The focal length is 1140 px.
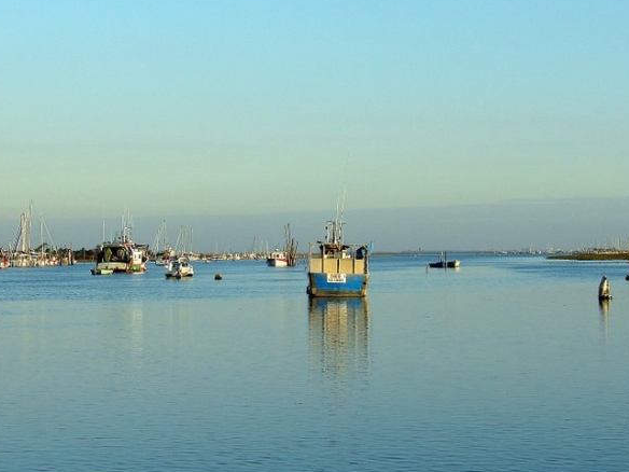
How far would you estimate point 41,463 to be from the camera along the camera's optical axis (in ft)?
91.7

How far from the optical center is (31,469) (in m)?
27.3

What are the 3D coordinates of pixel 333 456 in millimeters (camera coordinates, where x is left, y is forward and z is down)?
(-476, 28710, 5566)

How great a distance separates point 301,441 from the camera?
30866 millimetres

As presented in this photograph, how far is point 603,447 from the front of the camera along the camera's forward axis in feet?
97.1

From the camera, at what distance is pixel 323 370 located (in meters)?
48.4

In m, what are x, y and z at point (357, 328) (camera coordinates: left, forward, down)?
(-2.70, 72.15, 5.84)

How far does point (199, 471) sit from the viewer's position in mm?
27007

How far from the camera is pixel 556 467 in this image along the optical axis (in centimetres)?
2712

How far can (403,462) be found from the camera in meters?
27.8

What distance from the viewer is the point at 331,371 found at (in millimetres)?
47982
